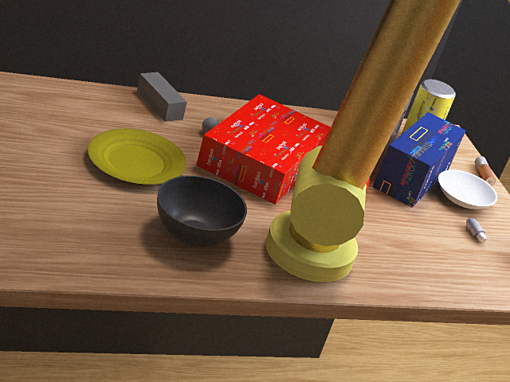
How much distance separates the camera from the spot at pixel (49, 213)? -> ~3.9 feet
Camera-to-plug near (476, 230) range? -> ~4.5 feet
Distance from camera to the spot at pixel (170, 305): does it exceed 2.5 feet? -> yep
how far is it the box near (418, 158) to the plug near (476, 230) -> ~0.5 feet
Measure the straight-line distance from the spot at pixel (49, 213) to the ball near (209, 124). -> ~1.2 feet
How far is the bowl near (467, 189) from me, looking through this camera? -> ~4.9 feet
